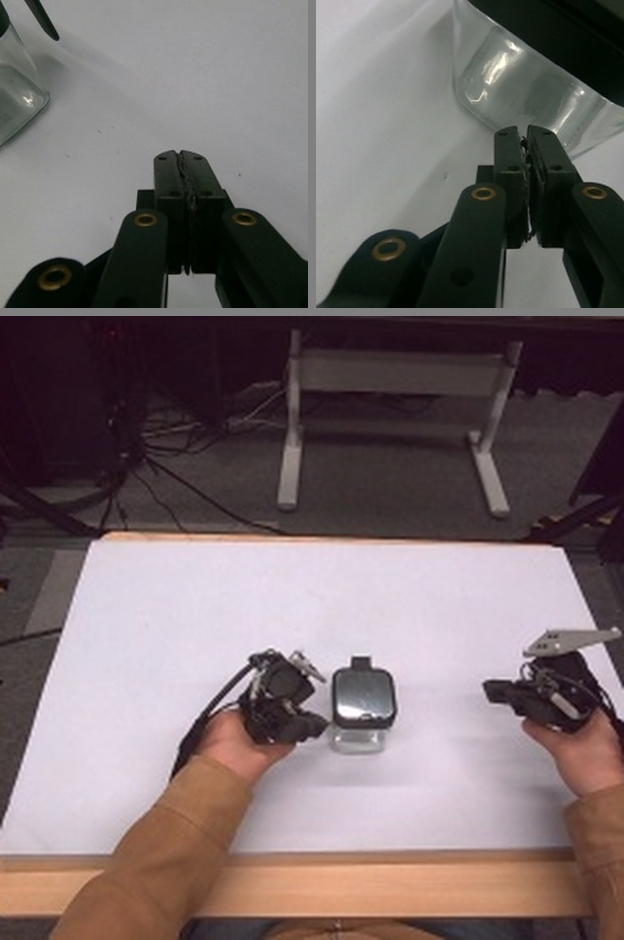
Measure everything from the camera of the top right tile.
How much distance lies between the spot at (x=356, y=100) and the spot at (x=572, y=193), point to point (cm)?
Approx. 10.7 centimeters
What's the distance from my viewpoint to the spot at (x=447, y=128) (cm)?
Approx. 13.4 centimeters
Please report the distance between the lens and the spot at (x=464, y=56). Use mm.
Approx. 145 millimeters
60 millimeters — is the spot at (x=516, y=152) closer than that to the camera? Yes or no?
No
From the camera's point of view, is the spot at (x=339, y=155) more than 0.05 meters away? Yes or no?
Yes
